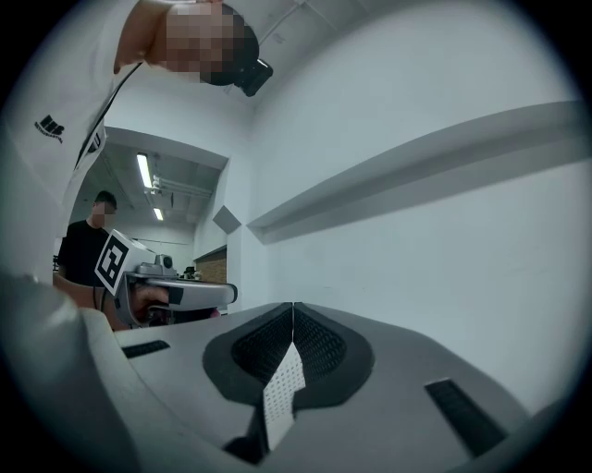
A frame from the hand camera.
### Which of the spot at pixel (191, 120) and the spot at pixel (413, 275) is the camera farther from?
the spot at pixel (191, 120)

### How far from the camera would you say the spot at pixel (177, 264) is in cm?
469.1 cm

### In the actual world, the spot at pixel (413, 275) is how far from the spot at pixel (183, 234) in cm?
713.5 cm

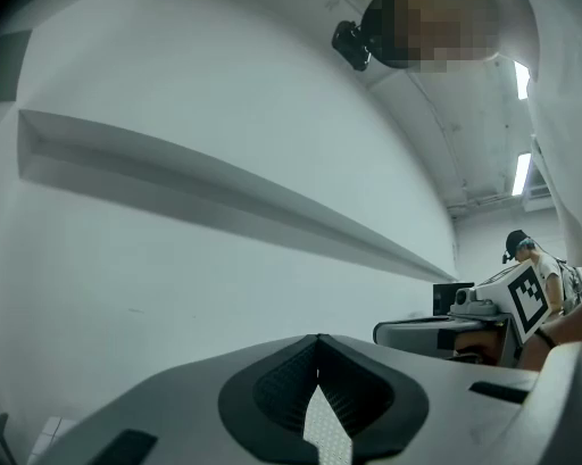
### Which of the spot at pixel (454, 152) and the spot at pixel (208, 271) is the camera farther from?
the spot at pixel (454, 152)

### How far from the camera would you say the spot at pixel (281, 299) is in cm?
62.9 cm

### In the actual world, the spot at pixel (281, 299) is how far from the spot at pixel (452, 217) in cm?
454.3 cm

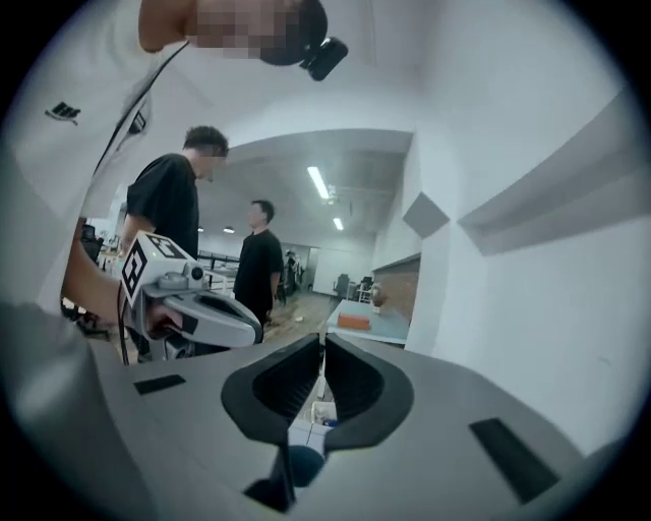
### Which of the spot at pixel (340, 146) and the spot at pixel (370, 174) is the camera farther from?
the spot at pixel (370, 174)

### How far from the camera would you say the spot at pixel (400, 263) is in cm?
204.8 cm

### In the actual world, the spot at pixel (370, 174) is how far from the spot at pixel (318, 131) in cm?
216.5 cm

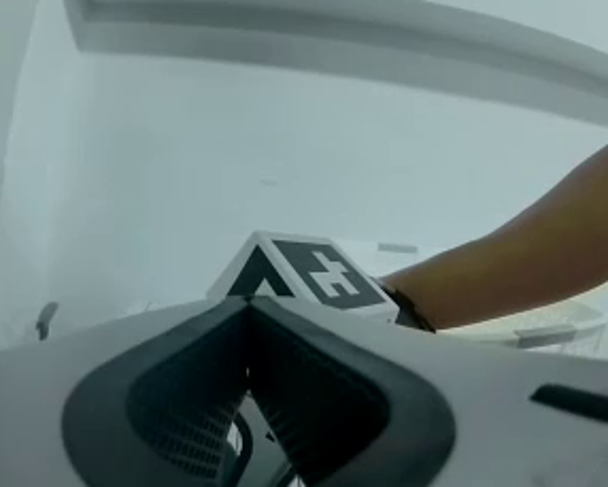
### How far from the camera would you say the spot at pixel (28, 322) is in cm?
73.0 cm

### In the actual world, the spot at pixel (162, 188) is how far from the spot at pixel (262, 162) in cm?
26.4 cm

